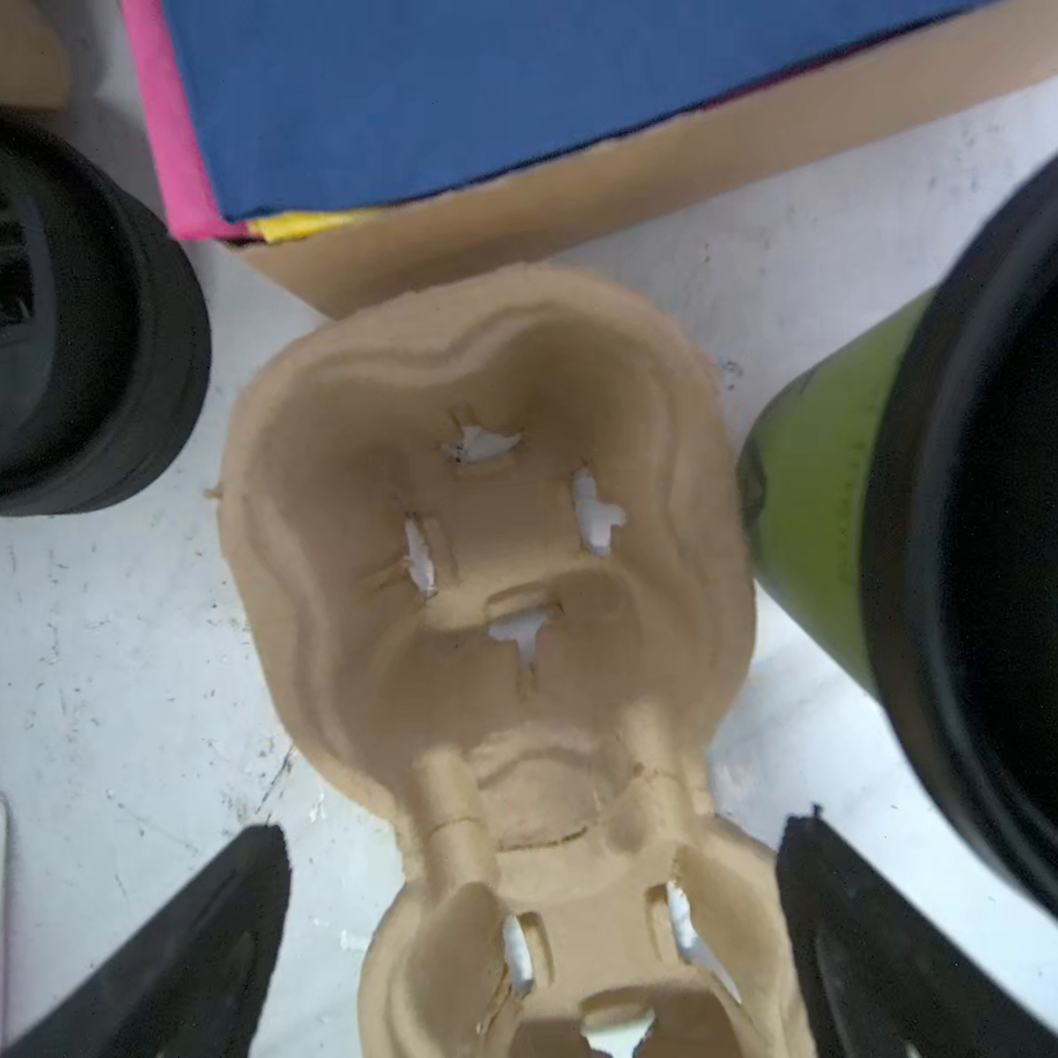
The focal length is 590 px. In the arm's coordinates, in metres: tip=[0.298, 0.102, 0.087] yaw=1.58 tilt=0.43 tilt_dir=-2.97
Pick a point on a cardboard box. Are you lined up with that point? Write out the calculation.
Cardboard box: pixel (934, 71)
Where the gripper would land: (541, 761)
Offset right in the picture ≈ 0.082 m
Offset up in the picture ≈ 0.137 m
Picture right, in the arm's axes = (cos(yaw), sin(yaw)) = (cos(1.58), sin(1.58)) = (-0.009, 1.000)
Picture up, in the arm's axes = (-sin(yaw), cos(yaw)) = (-1.000, -0.009)
Move = offset right × picture right + offset up × picture up = 0.082 × (-0.009, 1.000) + 0.137 × (-1.000, -0.009) = (-0.138, 0.081) m
Target = tip + move = (0.298, 0.102) + (-0.138, 0.081) = (0.160, 0.183) m
Length of the move = √((-0.138)² + 0.081²) = 0.160 m
Lined up (within 0.02 m)? 0.160 ≥ 0.02, so no
